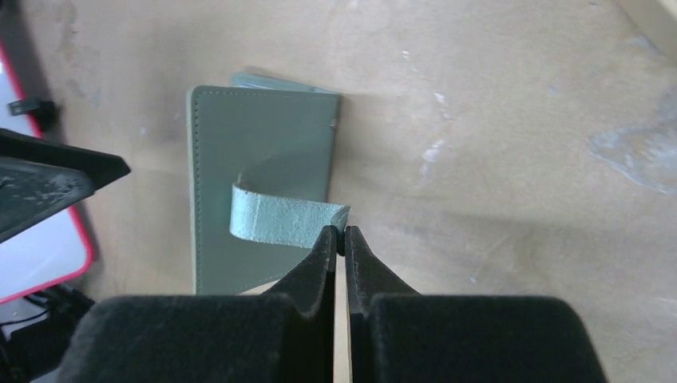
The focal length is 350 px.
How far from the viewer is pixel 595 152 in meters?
0.135

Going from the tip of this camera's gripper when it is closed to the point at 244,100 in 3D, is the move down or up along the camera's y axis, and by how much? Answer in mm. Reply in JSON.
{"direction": "up", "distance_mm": 56}

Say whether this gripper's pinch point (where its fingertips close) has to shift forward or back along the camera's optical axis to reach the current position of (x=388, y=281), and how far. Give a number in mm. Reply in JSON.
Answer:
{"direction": "back", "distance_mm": 64}

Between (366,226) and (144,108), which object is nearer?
(366,226)

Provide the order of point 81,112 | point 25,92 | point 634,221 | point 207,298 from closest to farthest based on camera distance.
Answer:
1. point 207,298
2. point 634,221
3. point 81,112
4. point 25,92

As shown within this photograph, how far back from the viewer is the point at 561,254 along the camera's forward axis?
0.486ft

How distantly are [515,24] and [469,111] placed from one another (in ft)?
0.126

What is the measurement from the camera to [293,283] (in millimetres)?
84

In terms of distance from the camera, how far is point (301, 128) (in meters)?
0.174

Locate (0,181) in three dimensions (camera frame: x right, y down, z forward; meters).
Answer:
(-0.165, -0.008, 0.164)

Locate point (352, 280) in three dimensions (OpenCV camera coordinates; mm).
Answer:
(2, 21, 89)

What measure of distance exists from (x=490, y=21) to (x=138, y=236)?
350 mm

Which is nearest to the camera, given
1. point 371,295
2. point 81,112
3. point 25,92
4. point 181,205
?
point 371,295

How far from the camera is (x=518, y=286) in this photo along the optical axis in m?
0.160

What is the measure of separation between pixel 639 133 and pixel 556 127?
27 mm

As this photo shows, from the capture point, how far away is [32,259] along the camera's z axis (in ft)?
1.223

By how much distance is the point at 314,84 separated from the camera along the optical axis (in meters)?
0.199

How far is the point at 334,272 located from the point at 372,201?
0.340 ft

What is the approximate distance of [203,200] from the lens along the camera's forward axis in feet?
0.474

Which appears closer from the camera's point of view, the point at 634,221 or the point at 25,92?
the point at 634,221

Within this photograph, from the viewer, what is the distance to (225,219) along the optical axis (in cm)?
15.5

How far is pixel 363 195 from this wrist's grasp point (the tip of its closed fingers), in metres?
0.050

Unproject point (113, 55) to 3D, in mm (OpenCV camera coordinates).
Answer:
(-207, -127, 306)

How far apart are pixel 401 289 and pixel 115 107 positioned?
34.6 centimetres

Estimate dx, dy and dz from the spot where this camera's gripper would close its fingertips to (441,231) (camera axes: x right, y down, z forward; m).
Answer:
(0.050, 0.002, 0.025)

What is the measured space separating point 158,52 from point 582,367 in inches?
12.65

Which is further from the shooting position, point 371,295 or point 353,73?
point 353,73
